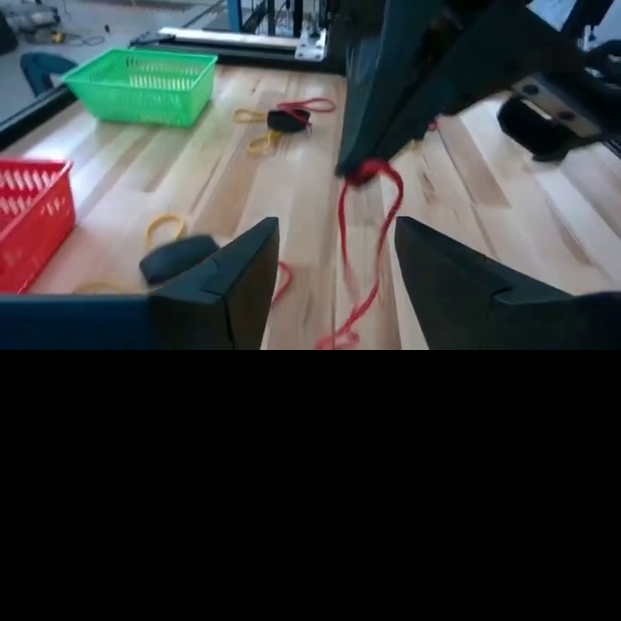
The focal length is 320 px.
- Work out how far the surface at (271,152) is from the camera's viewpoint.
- 36.5cm, roughly.
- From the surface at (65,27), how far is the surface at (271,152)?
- About 416.4cm.
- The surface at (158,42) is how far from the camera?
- Roughly 57.7cm.
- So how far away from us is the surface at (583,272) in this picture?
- 26.0cm from the camera.
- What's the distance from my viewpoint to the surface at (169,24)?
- Roughly 353.1cm from the viewpoint.
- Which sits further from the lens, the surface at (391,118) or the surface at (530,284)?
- The surface at (391,118) sits farther back.
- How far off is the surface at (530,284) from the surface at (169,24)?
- Roughly 422.8cm.
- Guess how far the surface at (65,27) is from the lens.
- Its depth is about 327.1cm.
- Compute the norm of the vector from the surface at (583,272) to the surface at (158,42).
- I get 68.6cm.
